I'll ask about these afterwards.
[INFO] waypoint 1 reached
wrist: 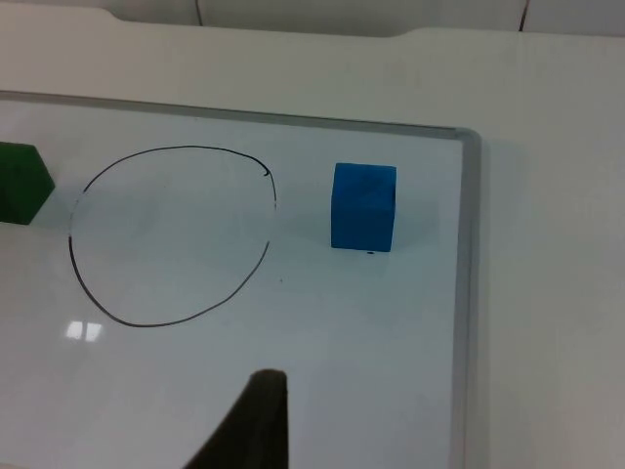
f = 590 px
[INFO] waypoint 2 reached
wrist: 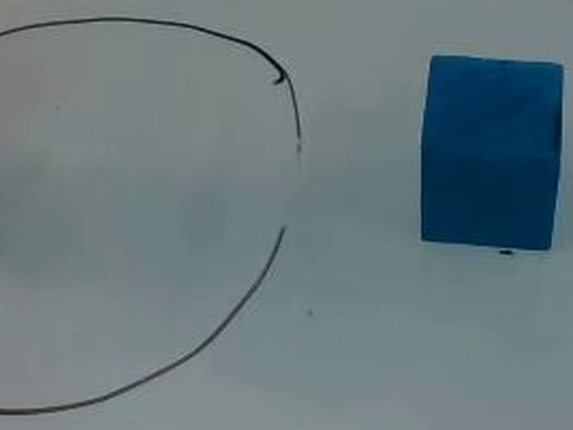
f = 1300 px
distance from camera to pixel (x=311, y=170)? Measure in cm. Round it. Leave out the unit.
51
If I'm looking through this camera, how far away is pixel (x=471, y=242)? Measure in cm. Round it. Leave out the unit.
48
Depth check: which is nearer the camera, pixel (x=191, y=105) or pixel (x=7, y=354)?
pixel (x=7, y=354)
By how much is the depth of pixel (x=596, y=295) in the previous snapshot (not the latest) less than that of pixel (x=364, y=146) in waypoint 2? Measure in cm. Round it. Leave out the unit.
7
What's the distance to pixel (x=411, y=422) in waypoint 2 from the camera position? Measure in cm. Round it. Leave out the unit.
43
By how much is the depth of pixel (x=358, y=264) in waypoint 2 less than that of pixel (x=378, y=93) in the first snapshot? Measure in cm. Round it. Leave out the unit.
15
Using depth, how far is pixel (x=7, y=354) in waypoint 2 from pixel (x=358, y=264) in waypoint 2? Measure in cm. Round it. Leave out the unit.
13
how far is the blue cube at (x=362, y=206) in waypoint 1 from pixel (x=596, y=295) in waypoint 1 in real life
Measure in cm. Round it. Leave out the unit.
19
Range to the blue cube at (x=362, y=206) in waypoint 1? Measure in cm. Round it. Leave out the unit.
44
